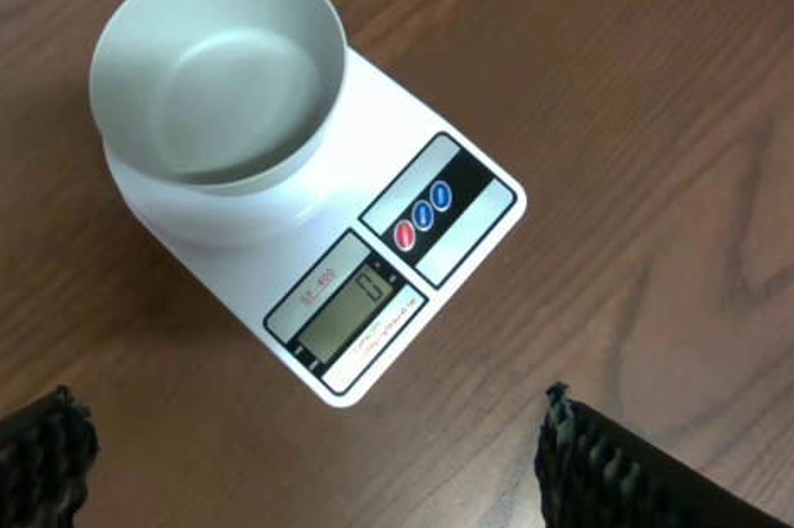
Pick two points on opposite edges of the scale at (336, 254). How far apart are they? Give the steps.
Physical size ≈ 15.0 cm
Opposite edges: (215, 293), (400, 88)
Size in pixels = √((400 - 215)² + (293 - 88)²) = 276 px
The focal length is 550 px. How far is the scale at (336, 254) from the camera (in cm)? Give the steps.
Distance from the camera = focal length × physical size / size in pixels = 550 × 15.0 / 276 = 29.9 cm
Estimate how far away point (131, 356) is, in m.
0.302
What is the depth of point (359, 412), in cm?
28.4
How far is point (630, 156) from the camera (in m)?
0.306
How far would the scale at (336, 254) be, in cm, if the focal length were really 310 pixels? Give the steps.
Distance from the camera = focal length × physical size / size in pixels = 310 × 15.0 / 276 = 16.8 cm
